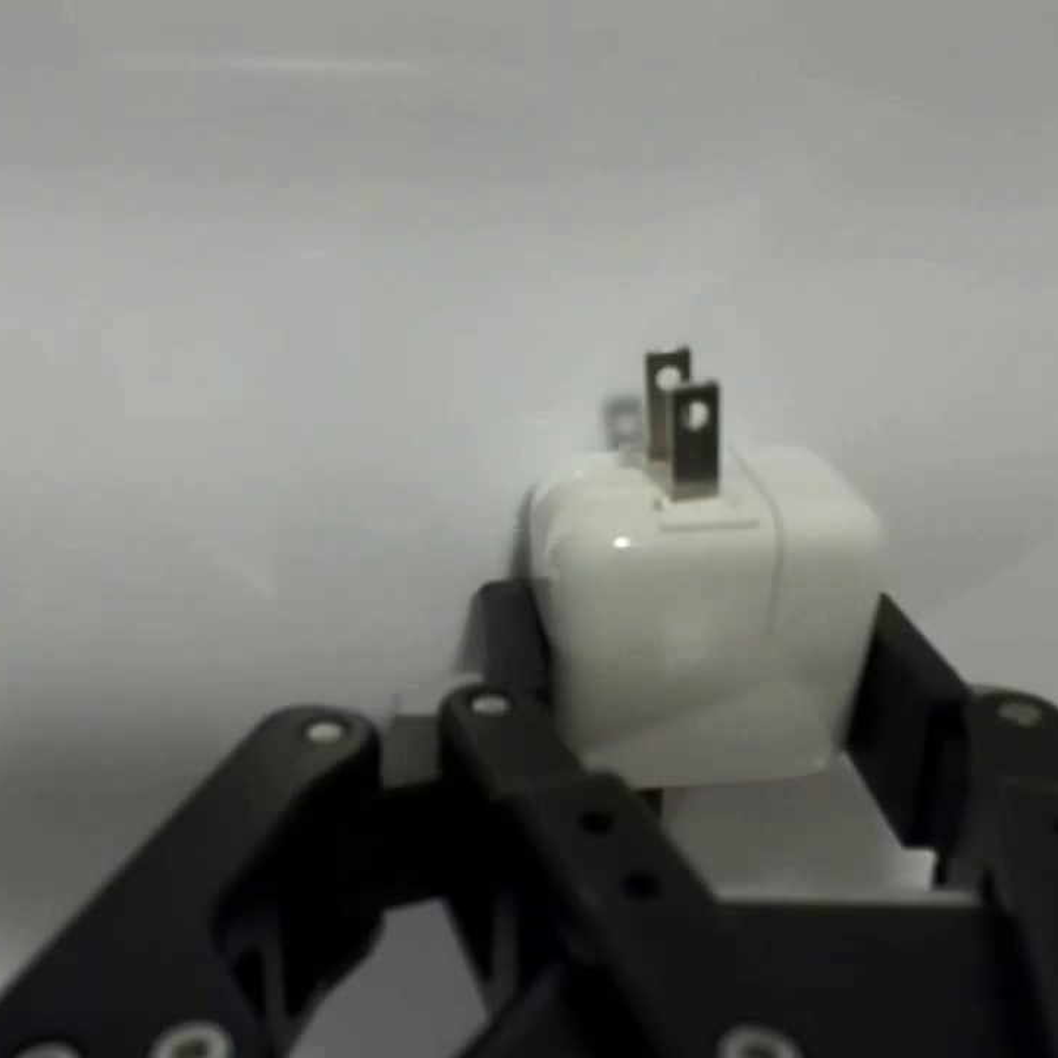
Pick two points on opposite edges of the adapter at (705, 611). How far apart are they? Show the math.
Real size ~ 5.6 cm
Edge pixels: (546, 479), (846, 728)
Size in pixels = sqrt((846 - 546)**2 + (728 - 479)**2) = 390 px
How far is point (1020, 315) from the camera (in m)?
0.183
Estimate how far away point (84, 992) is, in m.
0.082
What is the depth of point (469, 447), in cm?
17.0
